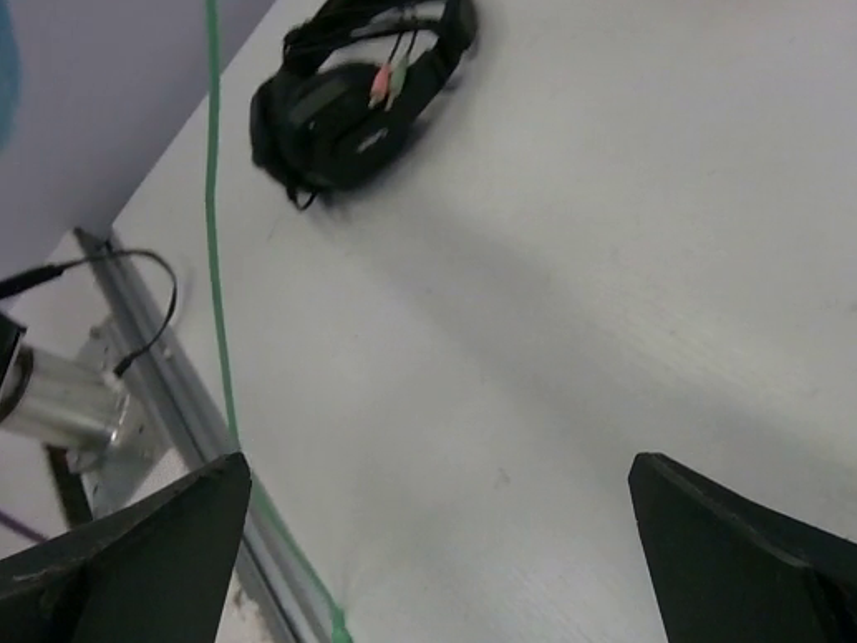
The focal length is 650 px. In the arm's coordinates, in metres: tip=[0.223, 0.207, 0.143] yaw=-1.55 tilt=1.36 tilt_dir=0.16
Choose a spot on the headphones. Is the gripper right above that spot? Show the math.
Headphones: pixel (329, 128)
Going straight down, the gripper lands at: (650, 568)
Gap right in the picture ≈ -0.140 m
Gap up in the picture ≈ 0.275 m
Picture right, in the arm's axes = (cos(yaw), sin(yaw)) = (cos(-1.55), sin(-1.55)) = (0.021, -1.000)
Picture up, in the arm's axes = (-sin(yaw), cos(yaw)) = (1.000, 0.021)
Move = gap right * picture right + gap up * picture up = -0.140 * (0.021, -1.000) + 0.275 * (1.000, 0.021) = (0.272, 0.146) m
Target = tip + move = (0.223, 0.207) + (0.272, 0.146) = (0.495, 0.353) m
Length of the move = sqrt(0.272^2 + 0.146^2) = 0.309 m
Lined up (within 0.02 m)? 0.309 >= 0.02, so no
